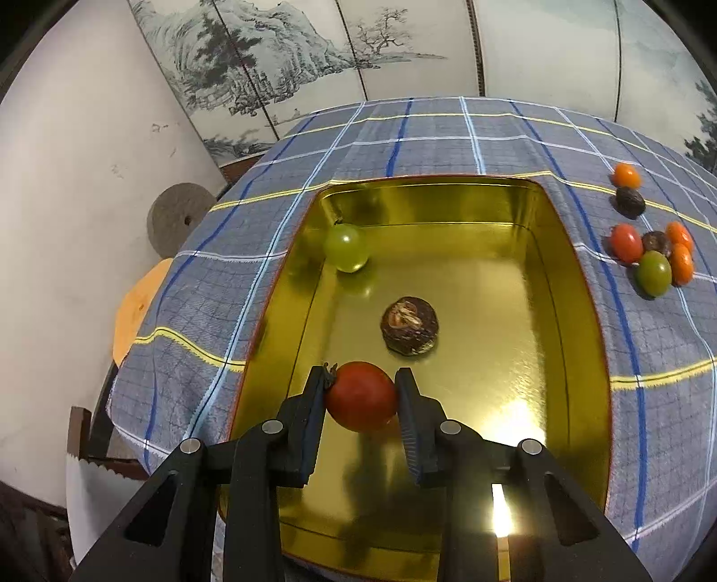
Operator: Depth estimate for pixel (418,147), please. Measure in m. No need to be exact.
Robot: 0.30 m.
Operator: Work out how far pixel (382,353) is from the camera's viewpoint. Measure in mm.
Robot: 172 mm.
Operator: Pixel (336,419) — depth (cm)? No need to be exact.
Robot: 11 cm.
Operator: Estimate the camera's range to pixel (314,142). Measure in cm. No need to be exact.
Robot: 40 cm.
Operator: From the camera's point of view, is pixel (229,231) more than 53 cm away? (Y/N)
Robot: N.
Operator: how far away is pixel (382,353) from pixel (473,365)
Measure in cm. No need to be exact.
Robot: 6 cm.
